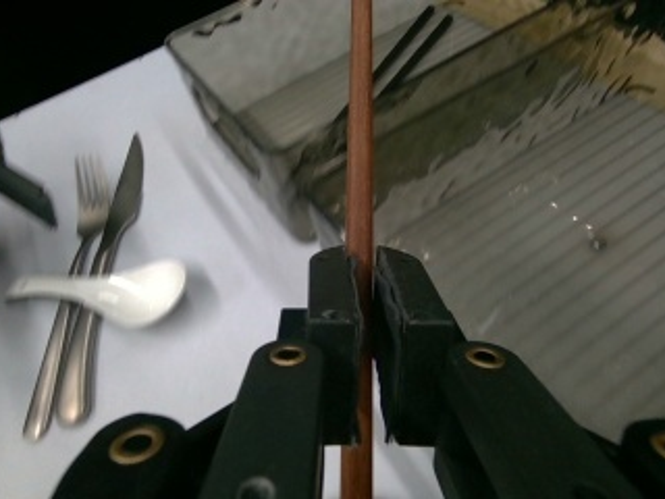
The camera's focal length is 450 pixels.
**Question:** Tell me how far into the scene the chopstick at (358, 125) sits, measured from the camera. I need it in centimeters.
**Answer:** 12.2 centimeters

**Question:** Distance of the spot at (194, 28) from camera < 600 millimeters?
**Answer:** yes

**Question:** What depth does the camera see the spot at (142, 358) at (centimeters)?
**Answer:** 24.7 centimeters

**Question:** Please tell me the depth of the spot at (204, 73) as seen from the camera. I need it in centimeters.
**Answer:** 32.6 centimeters

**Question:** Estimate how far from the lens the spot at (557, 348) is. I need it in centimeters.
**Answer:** 21.8 centimeters

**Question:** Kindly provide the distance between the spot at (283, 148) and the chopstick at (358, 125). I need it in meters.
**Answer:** 0.099 meters

